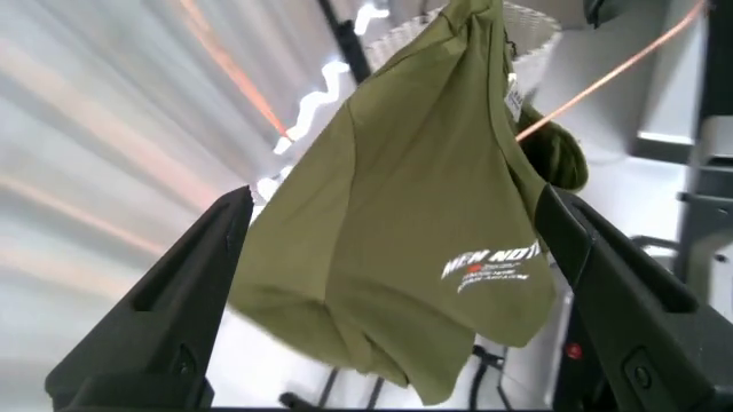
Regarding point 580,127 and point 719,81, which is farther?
point 580,127

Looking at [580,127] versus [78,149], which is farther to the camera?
[580,127]

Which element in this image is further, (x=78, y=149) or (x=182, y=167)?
(x=182, y=167)

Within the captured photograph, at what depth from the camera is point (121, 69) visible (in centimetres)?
98.4

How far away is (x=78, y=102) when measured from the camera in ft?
3.061

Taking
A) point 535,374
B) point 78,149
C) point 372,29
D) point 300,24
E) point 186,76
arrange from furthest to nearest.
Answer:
point 372,29 → point 300,24 → point 186,76 → point 78,149 → point 535,374

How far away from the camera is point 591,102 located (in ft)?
4.013

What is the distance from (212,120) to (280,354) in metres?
0.807

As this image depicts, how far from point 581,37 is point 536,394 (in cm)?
126.7

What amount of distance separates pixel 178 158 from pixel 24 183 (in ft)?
1.320

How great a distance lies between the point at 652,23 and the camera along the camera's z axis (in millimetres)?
1280

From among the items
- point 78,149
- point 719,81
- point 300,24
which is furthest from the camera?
point 300,24

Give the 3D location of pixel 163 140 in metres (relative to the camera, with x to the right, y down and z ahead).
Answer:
(-0.626, -0.214, 1.148)

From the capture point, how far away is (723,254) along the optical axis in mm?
330

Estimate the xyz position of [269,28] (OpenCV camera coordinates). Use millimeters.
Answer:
(-348, -666, 1355)

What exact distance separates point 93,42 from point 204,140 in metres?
0.402

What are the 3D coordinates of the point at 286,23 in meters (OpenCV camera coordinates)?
(-0.294, -0.705, 1.399)

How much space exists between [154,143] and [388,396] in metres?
1.028

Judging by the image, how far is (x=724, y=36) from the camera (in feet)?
1.335

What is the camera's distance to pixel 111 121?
3.326 ft

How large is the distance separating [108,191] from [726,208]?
4.259ft

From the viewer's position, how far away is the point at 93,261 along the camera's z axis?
41.77 inches

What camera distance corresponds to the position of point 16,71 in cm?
81.9
